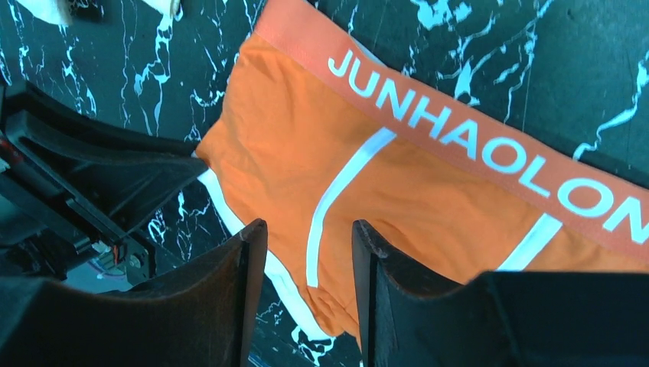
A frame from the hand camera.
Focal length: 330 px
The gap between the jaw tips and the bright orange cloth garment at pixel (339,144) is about 75 mm.
